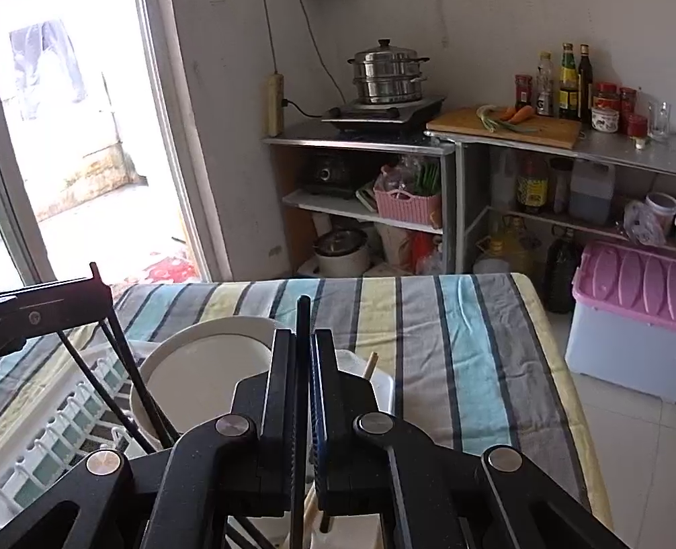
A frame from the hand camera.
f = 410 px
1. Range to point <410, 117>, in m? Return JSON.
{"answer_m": 1.201}
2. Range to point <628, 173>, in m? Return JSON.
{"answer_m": 1.146}
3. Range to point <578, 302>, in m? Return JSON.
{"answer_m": 1.057}
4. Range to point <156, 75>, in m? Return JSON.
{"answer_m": 1.175}
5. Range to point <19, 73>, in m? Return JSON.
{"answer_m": 1.850}
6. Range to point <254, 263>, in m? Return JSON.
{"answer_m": 1.644}
